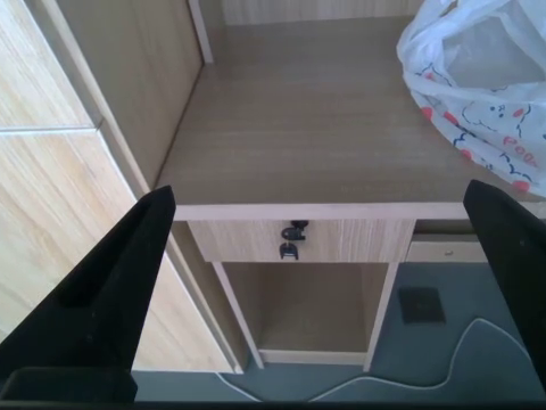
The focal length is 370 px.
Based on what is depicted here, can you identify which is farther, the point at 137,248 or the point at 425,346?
the point at 425,346

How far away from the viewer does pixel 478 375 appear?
947 mm

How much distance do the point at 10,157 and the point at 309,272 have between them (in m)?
0.770

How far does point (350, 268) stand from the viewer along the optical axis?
102.0 centimetres

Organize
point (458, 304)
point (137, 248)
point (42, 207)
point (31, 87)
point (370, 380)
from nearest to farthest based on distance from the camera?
point (137, 248) < point (31, 87) < point (42, 207) < point (370, 380) < point (458, 304)

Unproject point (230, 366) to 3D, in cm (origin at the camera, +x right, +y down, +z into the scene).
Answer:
(-10.1, 38.8, 88.7)

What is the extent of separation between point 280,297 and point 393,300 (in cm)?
34.8

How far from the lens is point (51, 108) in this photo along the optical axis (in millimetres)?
353

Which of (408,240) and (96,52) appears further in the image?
(408,240)

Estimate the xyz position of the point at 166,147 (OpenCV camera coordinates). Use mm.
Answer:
(-142, -76, 505)

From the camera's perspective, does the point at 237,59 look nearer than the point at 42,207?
No

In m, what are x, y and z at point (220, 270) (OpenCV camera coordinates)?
(-0.085, 0.108, 0.606)

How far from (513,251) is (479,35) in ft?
1.934

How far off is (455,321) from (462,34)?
788 mm

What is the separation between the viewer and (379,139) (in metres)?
0.488

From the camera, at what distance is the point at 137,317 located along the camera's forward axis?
0.326 ft

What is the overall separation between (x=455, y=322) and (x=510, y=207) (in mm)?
1081

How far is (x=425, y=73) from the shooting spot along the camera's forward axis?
0.542 meters

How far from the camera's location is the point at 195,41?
614 millimetres

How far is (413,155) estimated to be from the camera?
46.4 centimetres

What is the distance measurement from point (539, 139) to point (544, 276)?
1.213ft

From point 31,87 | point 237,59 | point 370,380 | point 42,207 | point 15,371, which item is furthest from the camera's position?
point 370,380

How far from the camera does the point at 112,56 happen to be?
0.377m
